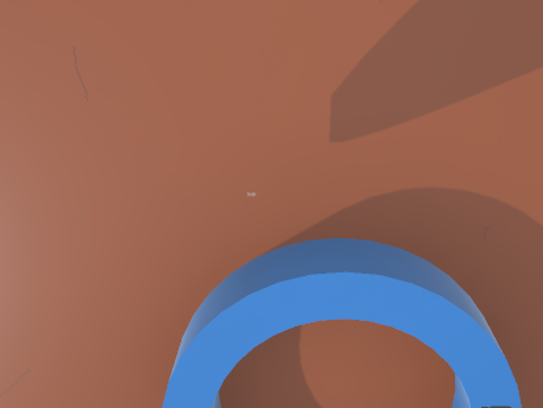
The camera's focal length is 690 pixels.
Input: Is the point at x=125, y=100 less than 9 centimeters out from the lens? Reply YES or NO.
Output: NO
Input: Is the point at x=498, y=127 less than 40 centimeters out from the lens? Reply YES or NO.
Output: YES
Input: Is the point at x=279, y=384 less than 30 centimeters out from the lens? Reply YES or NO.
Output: YES
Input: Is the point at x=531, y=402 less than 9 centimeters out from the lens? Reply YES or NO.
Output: NO
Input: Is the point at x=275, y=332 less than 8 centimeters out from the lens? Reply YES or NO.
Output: NO
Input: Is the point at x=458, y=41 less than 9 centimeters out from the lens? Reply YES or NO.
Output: NO
